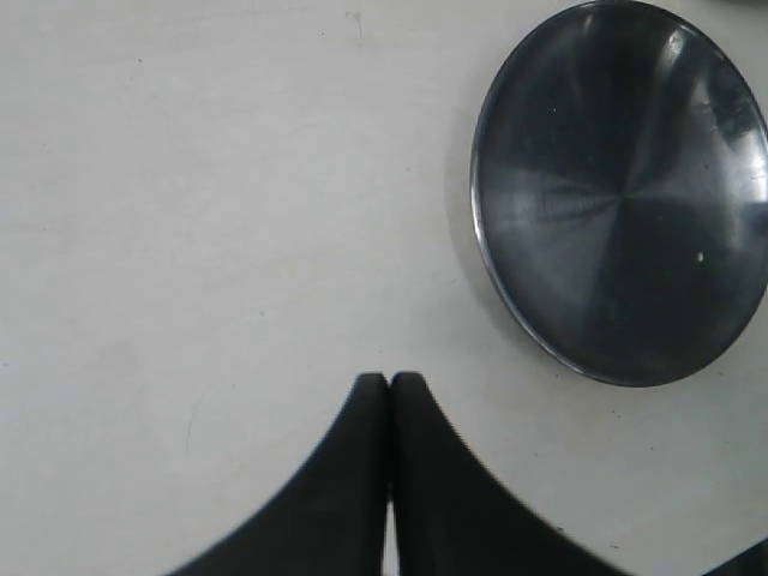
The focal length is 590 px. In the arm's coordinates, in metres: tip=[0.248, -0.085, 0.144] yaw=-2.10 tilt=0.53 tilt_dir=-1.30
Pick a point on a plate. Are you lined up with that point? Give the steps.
Plate: pixel (621, 191)
Where the gripper would land: (258, 340)
Gap right in the image: about 0.195 m
Gap up in the image: about 0.074 m
Image right, in the arm's axes = (cos(yaw), sin(yaw)) = (cos(-2.10), sin(-2.10)) = (-0.505, -0.863)
Image up, in the arm's axes = (-sin(yaw), cos(yaw)) = (0.863, -0.505)
Move = gap right * image right + gap up * image up = 0.195 * (-0.505, -0.863) + 0.074 * (0.863, -0.505) = (-0.035, -0.206) m
Target = tip + move = (0.248, -0.085) + (-0.035, -0.206) = (0.213, -0.291) m
Distance to move = sqrt((-0.035)^2 + (-0.206)^2) = 0.209 m
Lined up (within 0.02 m)? 0.209 >= 0.02, so no
